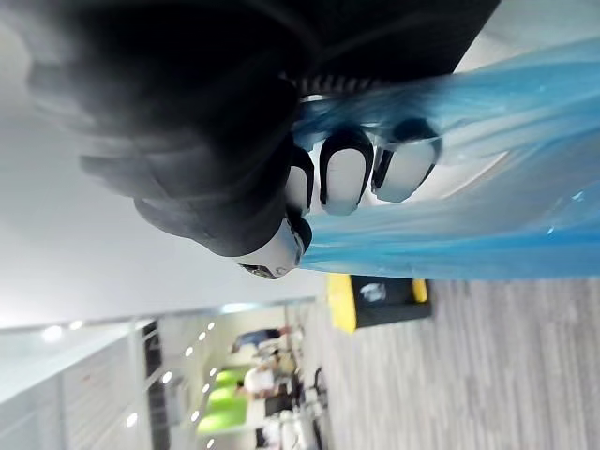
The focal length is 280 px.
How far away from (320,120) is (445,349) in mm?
1394

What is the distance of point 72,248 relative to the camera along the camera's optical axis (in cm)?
130.5

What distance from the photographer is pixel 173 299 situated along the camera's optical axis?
141.7cm

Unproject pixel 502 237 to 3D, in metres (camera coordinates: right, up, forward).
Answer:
(0.117, -0.002, 0.156)

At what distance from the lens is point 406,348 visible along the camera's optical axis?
61.82 inches

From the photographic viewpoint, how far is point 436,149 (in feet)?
0.287

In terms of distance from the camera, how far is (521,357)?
2.709ft

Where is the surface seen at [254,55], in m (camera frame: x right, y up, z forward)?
(-0.007, 0.033, 0.052)

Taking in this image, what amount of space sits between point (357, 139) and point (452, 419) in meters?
1.534

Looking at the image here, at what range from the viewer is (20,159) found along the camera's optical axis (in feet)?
4.069

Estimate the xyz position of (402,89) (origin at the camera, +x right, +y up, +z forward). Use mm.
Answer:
(30, 39, 77)

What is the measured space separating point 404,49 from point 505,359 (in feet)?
3.721

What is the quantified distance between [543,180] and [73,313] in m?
1.703

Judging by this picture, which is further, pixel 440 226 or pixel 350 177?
pixel 440 226

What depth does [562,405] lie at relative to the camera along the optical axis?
0.707 metres

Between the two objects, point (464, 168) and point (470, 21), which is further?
point (464, 168)

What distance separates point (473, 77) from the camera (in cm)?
7.8

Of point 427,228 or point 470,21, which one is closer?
point 470,21

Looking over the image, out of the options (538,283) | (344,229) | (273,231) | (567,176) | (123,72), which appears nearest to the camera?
(123,72)

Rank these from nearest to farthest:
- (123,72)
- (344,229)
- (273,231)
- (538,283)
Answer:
(123,72)
(273,231)
(344,229)
(538,283)

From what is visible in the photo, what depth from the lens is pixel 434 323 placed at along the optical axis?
1.268m

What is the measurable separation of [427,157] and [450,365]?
1.380 metres

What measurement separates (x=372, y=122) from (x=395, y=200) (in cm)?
3.6
